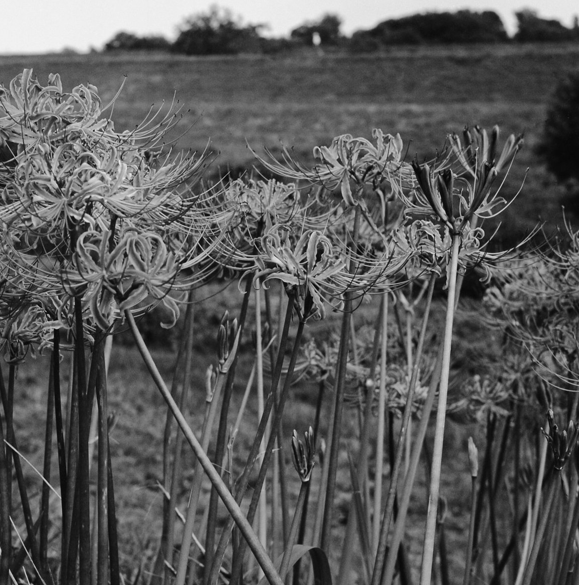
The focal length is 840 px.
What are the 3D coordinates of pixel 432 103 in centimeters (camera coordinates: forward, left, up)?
(2654, -448, 595)

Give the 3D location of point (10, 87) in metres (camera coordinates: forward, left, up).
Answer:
(1.61, 0.54, 0.40)

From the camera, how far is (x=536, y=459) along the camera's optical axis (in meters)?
2.98

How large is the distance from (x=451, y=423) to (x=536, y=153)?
9.57 metres

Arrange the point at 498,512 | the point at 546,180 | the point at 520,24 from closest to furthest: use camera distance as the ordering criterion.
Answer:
the point at 498,512
the point at 546,180
the point at 520,24

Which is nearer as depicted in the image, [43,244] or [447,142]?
[43,244]

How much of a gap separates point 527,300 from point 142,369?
835 centimetres

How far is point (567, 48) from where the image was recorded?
3111 centimetres

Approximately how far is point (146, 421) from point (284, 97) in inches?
765

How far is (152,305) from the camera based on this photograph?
1.49m

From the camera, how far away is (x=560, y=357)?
2.58 metres

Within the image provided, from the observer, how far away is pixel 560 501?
2.65 metres

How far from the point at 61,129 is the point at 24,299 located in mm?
354

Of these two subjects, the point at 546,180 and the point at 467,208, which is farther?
the point at 546,180

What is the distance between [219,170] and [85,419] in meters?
0.87

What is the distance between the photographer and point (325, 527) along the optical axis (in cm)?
211

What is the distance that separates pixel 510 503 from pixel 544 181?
14.9 meters

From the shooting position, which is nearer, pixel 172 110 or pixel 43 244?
pixel 43 244

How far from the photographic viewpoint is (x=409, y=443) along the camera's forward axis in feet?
9.76

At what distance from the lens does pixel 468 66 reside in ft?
103

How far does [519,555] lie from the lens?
3.30m

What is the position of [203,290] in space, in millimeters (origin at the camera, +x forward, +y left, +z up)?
(14881, 1529, 27)

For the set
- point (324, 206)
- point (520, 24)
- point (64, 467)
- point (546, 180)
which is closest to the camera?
point (64, 467)
